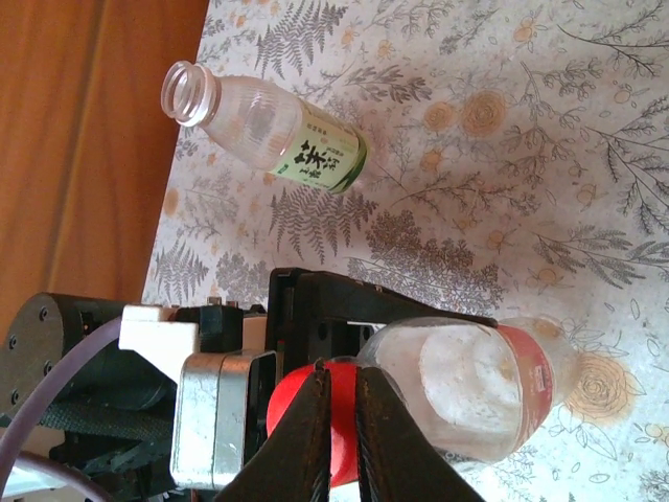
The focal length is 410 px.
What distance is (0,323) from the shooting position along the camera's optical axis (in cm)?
61.0

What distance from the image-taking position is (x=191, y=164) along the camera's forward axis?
2.055 feet

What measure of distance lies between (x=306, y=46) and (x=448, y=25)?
0.186 meters

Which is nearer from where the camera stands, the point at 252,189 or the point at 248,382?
the point at 248,382

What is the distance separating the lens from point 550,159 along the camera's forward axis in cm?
29.7

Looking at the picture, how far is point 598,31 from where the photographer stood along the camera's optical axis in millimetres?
285

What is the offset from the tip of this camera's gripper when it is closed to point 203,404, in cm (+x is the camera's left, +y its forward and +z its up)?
(4.3, 3.0, -1.4)

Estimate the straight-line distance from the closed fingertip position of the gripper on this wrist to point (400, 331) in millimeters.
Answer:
78

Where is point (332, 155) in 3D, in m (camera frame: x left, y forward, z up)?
(0.003, 0.339, 0.083)

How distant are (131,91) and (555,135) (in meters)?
0.637

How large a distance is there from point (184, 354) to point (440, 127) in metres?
0.298

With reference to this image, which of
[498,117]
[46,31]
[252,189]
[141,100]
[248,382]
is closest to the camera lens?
[248,382]

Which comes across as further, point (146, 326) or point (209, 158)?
point (209, 158)

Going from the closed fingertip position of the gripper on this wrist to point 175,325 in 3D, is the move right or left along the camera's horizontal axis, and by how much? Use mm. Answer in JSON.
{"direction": "left", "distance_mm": 59}

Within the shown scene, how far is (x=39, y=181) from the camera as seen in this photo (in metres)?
0.597

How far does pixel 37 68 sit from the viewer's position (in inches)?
22.13

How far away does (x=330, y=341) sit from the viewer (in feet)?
0.647

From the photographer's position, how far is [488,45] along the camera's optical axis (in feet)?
1.103

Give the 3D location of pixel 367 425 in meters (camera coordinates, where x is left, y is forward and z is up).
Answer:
(-0.005, 0.067, -0.028)

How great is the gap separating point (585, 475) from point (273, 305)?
23.8cm

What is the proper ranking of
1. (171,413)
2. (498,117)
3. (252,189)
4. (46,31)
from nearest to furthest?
(171,413)
(498,117)
(252,189)
(46,31)

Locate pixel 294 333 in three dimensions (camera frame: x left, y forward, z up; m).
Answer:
(0.019, 0.190, -0.036)

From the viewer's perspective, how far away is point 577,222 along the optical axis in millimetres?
282

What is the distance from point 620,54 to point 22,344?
393mm

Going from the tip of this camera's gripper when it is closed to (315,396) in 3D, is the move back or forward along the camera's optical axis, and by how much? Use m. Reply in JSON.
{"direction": "back", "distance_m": 0.020}

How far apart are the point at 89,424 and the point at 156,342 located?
7.0cm

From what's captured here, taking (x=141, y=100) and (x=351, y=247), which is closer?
(x=351, y=247)
